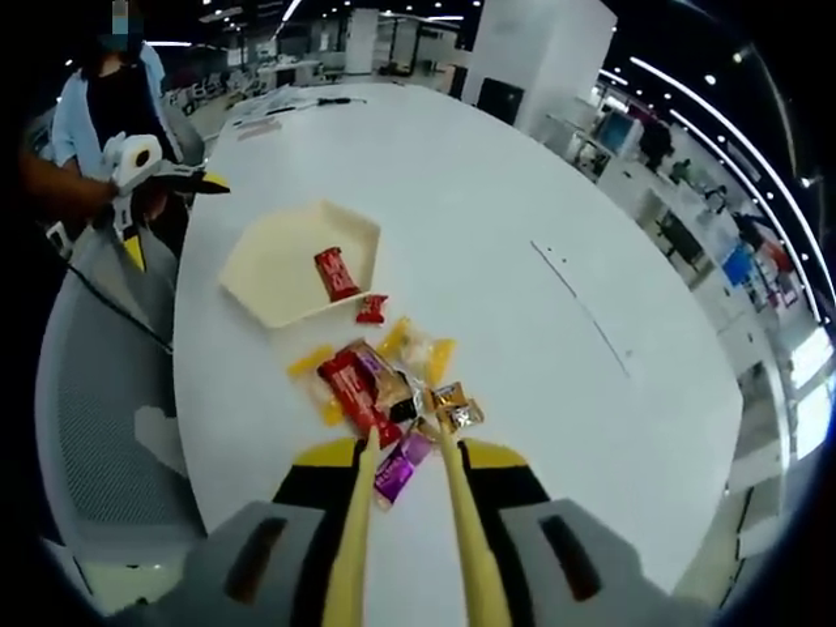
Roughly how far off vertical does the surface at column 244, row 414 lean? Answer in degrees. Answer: 90
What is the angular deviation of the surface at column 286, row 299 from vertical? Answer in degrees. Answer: 89
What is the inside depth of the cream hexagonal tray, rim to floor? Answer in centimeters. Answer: 2.6
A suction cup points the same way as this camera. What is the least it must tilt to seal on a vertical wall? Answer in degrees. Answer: 55
